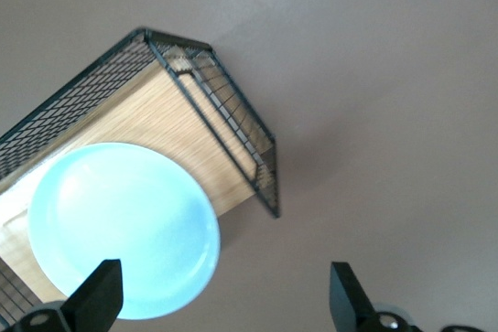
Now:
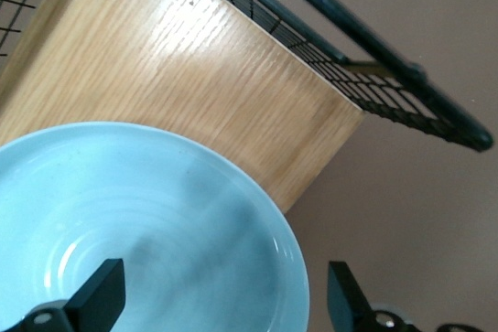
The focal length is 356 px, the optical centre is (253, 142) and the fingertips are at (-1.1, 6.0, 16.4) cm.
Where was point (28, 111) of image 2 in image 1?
[108, 126]
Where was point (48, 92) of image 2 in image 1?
[121, 120]
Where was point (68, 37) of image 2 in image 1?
[139, 98]
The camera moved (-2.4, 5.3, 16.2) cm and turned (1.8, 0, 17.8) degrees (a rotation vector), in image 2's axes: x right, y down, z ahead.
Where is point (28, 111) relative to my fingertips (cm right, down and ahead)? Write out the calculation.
Same point in image 1: (108, 126)
Lens distortion: small
Corrected for the turn = (108, 126) rotated by (-1.8, 0, -17.8) degrees = (112, 182)
Parallax in x = 112 - 28 = 84 px
Pixels from centre = 112 - 253 = -141 px
Depth = (focal length * move right - pixels from centre * move ahead) / parallax = (356 * (-2.4) - (-141) * 16.2) / 84 = (-854.4 - (-2284.2)) / 84 = 1429.8 / 84 = 17.0 cm
Right of the camera: about -10.9 cm
Down from the camera: about -1.5 cm
From the fingertips = (right, down, depth) - fingertips = (-10.9, -1.5, 17.0) - (-1.1, 6.0, 16.4) = (-9.8, -7.5, 0.6) cm
If I closed now, would that point be between the fingertips? no
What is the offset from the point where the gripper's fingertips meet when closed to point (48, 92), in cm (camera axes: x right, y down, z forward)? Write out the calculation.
Same point in image 1: (121, 120)
Lens distortion: small
Corrected for the turn = (121, 120) rotated by (-1.8, 0, -17.8) degrees = (122, 172)
Parallax in y = 172 - 92 = 80 px
Pixels from centre = 172 - 142 = 30 px
Depth = (focal length * move down - pixels from centre * move ahead) / parallax = (356 * 5.3 - 30 * 16.2) / 80 = (1886.8 - 486) / 80 = 1400.8 / 80 = 17.5 cm
Right of the camera = (x - centre x) * depth / focal length = (48 - 253) * 17.5 / 356 = -10.1 cm
Down from the camera = (y - centre y) * depth / focal length = (92 - 142) * 17.5 / 356 = -2.5 cm
From the fingertips = (right, down, depth) - fingertips = (-10.1, -2.5, 17.5) - (-1.1, 6.0, 16.4) = (-9.0, -8.5, 1.1) cm
If I closed now, would that point be between the fingertips? no
